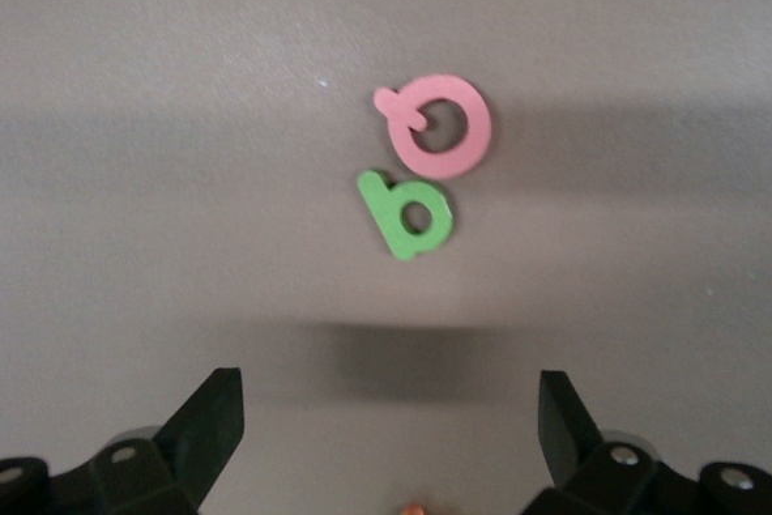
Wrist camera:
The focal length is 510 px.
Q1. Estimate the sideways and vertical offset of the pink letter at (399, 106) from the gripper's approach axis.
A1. You'd move 0.003 meters right and 0.094 meters up.

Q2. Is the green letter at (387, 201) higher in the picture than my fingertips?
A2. Yes.

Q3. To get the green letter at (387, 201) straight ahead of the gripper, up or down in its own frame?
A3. Move up.

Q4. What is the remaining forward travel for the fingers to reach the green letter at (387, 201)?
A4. About 0.010 meters, forward only.

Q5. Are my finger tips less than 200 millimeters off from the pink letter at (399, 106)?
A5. Yes.

